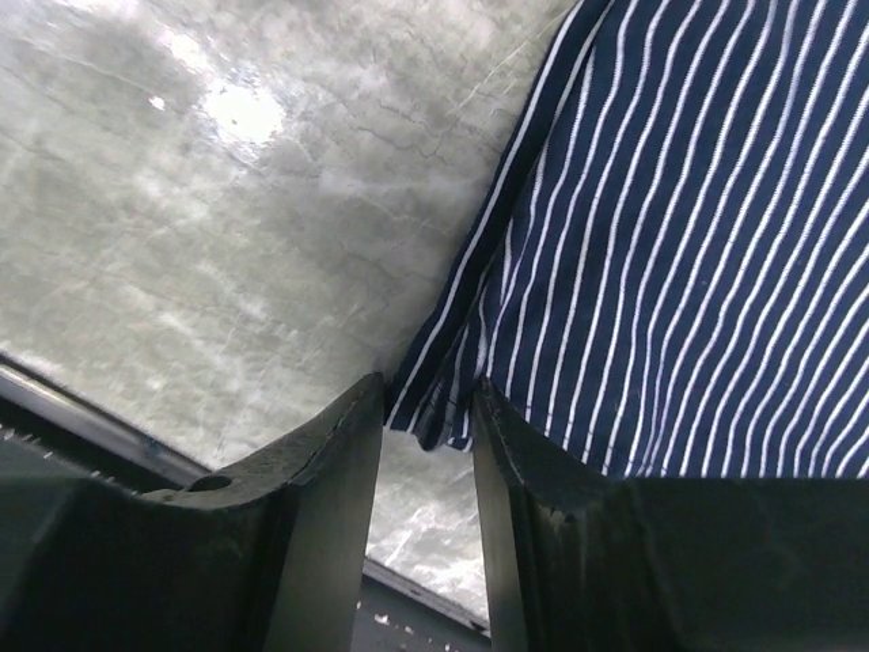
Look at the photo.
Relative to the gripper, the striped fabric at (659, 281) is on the right.
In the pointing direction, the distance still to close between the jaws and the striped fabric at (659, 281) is 2cm.
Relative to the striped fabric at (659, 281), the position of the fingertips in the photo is lower.
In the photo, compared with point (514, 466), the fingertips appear higher.
